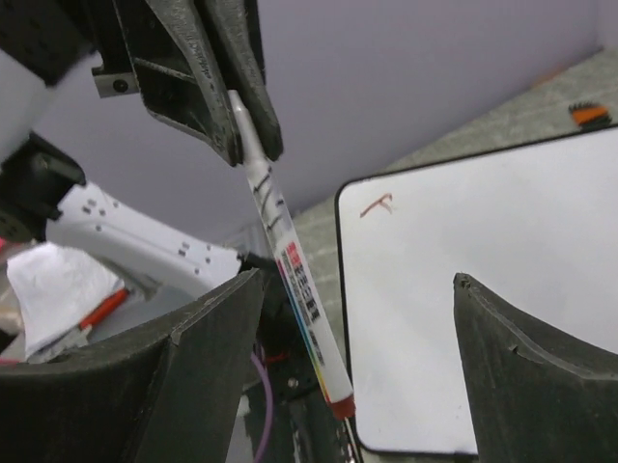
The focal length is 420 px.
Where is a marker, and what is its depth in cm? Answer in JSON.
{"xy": [280, 231], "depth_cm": 15.6}
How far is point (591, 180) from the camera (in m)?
0.388
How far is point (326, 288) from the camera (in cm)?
64.9
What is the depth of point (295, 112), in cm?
71.9
